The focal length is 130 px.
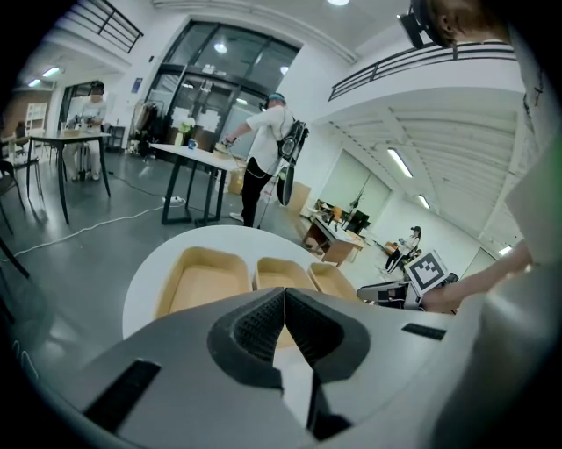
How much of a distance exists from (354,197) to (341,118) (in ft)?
9.528

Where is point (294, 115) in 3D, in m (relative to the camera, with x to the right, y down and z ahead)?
(0.297, -2.720, 2.797)

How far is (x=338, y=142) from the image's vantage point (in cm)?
337.0

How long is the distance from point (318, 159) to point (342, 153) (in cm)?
86.1

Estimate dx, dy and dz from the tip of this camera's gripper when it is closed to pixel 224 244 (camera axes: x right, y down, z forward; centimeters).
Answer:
(-15.6, 0.0, 20.8)

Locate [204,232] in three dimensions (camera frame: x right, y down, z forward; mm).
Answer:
(-200, 25, 309)

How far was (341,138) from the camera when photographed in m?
3.301

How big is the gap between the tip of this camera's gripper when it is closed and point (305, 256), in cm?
34.0

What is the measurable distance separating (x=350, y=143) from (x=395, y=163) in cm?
147.3

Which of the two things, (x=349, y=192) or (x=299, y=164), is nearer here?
(x=299, y=164)

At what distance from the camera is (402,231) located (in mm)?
4782

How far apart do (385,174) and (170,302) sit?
607.5cm

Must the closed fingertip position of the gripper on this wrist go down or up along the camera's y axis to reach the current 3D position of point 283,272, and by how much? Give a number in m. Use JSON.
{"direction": "down", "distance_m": 0.060}

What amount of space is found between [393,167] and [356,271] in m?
3.515

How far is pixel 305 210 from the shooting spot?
4101 millimetres

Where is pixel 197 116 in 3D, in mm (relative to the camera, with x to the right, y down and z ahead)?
(-2166, -2714, 2466)

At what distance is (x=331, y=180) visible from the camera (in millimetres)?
3929

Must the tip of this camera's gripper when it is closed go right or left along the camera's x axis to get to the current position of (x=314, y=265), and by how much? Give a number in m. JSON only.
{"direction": "right", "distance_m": 0.075}

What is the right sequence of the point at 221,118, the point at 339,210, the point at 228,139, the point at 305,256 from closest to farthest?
the point at 305,256, the point at 228,139, the point at 221,118, the point at 339,210

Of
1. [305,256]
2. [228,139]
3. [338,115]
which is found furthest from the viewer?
[338,115]

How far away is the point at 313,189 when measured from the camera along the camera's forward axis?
12.822 feet

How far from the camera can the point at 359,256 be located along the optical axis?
10.906ft

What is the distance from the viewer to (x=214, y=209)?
1808 mm

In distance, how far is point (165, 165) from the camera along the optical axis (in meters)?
2.437

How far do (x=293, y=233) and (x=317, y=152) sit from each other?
2.588m

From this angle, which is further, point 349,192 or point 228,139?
point 349,192

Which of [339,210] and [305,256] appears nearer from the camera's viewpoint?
[305,256]
